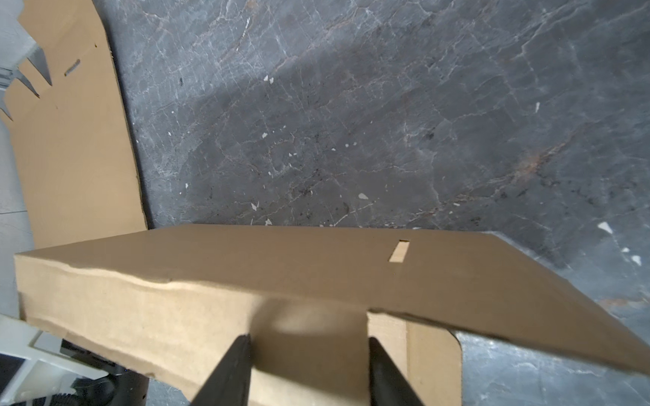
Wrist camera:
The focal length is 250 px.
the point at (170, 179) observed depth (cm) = 33.3
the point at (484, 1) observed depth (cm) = 18.9
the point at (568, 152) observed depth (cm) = 18.3
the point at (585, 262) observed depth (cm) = 18.7
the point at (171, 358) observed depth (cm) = 11.2
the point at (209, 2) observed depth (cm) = 27.5
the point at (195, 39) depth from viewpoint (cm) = 28.8
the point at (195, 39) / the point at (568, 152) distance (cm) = 36.5
